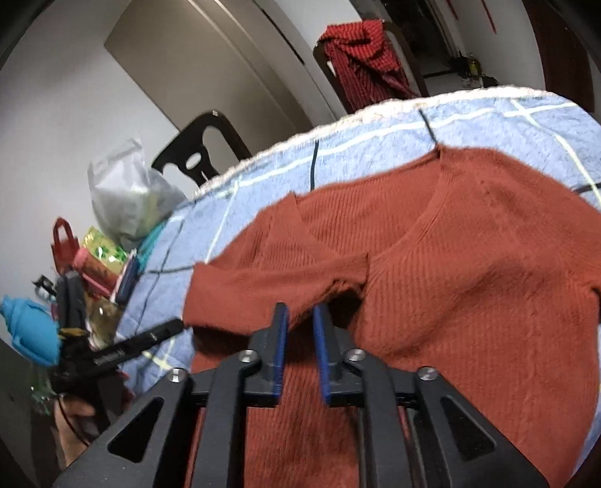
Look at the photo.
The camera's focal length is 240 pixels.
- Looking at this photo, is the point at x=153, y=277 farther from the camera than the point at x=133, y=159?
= No
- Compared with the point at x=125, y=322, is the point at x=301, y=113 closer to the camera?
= No
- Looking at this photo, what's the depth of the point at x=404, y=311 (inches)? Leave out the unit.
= 4.9
